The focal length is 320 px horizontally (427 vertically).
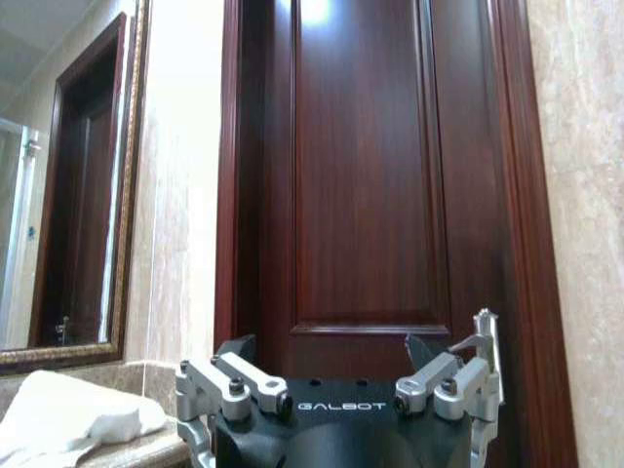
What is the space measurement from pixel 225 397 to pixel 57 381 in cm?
96.4

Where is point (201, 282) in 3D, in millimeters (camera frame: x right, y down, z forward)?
(-370, 106, 1025)

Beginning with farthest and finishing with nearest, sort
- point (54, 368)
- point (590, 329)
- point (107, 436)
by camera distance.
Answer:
1. point (54, 368)
2. point (107, 436)
3. point (590, 329)

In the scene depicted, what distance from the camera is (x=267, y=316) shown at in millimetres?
984

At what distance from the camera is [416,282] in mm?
750

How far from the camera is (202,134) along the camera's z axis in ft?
3.70

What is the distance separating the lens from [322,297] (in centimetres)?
88.8

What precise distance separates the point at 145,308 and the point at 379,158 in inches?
36.34

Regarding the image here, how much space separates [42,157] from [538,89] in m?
2.60

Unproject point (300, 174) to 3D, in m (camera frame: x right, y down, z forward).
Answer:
(-0.046, -0.150, 0.984)

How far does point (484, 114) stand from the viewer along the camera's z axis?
2.330ft

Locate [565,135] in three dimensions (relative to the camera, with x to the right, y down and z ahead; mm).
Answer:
(436, -135, 550)

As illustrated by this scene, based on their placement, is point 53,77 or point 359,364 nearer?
point 359,364

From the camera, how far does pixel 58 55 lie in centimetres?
206.0

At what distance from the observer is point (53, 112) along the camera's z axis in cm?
192.8

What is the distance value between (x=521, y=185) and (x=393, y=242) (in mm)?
299

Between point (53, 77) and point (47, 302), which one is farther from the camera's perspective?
point (53, 77)

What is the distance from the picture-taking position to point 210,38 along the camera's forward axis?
1.17m

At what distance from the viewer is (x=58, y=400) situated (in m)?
0.77

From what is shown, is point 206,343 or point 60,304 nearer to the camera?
point 206,343

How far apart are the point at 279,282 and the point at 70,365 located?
25.32 inches

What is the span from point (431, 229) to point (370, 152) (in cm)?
23.2

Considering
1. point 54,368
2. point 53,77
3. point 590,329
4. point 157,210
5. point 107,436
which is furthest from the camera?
point 53,77
